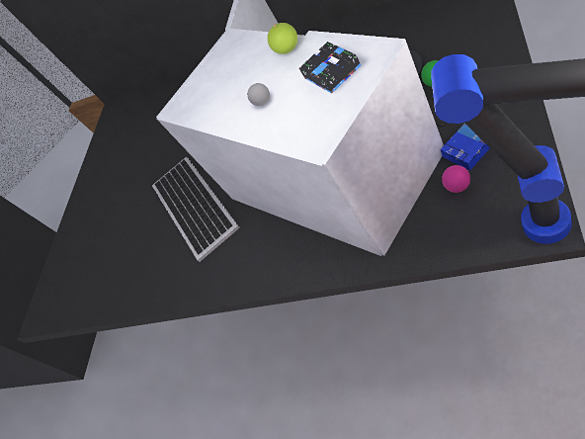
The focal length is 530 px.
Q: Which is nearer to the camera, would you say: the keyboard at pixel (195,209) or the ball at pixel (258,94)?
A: The ball, it seems.
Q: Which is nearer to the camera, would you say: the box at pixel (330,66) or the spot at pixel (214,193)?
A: The box at pixel (330,66), it seems.
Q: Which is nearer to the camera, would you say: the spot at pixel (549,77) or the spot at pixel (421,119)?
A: The spot at pixel (549,77), it seems.
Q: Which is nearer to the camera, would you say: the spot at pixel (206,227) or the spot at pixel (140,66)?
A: The spot at pixel (206,227), it seems.
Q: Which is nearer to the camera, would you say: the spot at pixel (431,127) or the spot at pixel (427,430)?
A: The spot at pixel (431,127), it seems.
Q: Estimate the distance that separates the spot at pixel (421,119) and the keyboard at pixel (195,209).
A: They're about 0.65 m apart.
